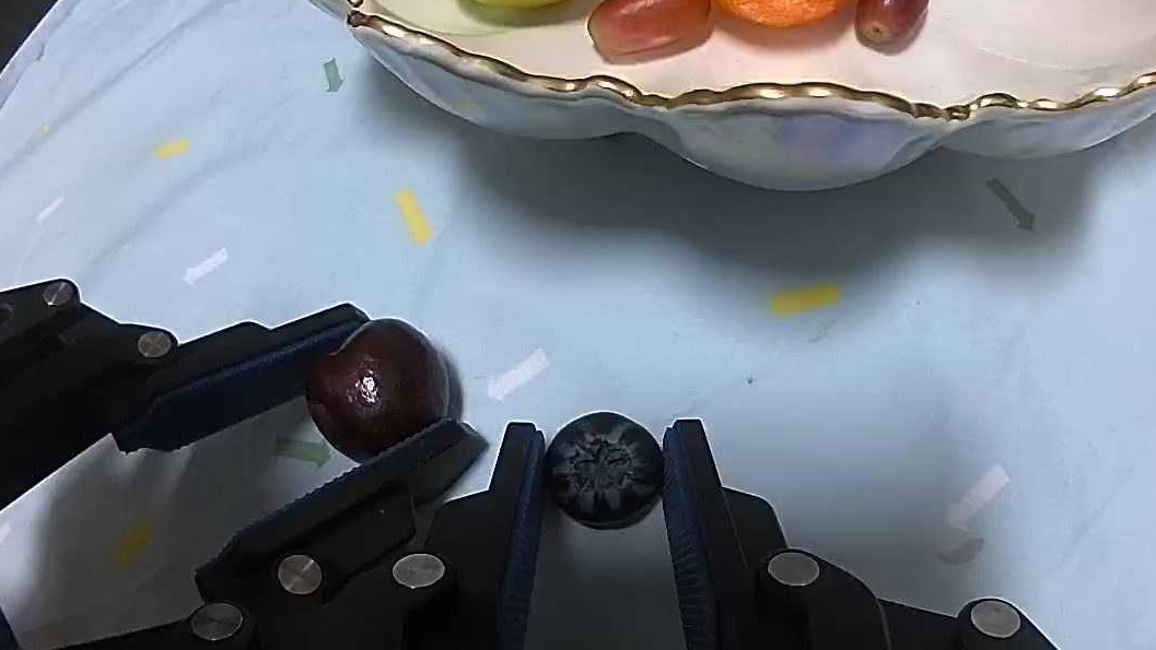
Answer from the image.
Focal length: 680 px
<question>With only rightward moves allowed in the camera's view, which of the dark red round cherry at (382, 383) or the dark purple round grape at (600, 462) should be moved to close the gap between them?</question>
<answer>The dark red round cherry</answer>
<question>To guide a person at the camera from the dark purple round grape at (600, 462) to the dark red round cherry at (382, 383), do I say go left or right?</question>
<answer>Left</answer>
